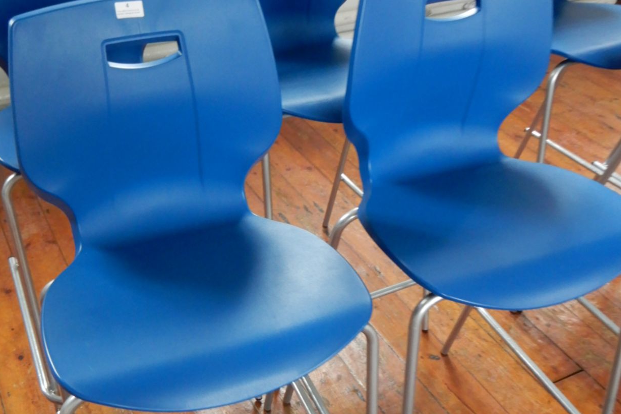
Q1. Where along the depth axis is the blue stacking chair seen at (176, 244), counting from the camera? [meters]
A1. approximately 1.258 m

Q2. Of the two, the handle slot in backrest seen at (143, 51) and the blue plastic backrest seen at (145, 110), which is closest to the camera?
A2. the blue plastic backrest

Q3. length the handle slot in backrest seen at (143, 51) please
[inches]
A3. approximately 5.3 in

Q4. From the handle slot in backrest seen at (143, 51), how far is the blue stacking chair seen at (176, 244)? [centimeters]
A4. approximately 61.3 cm

